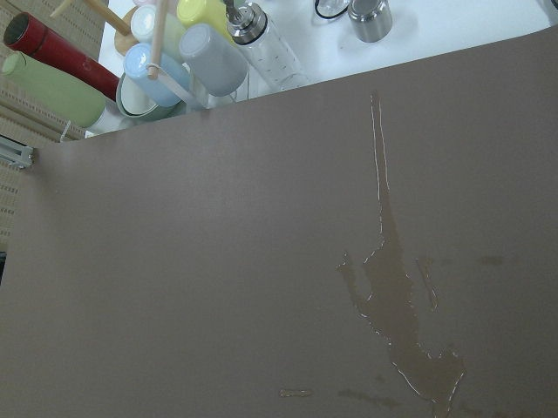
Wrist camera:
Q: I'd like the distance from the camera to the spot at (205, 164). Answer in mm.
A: 556 mm.
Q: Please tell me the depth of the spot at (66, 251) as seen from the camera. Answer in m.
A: 0.627 m.
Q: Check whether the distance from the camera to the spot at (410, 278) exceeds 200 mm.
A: Yes.
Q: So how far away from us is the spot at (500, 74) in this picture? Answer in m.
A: 0.420 m.
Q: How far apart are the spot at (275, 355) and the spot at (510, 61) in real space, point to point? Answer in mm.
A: 399 mm.
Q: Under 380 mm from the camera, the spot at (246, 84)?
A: No.
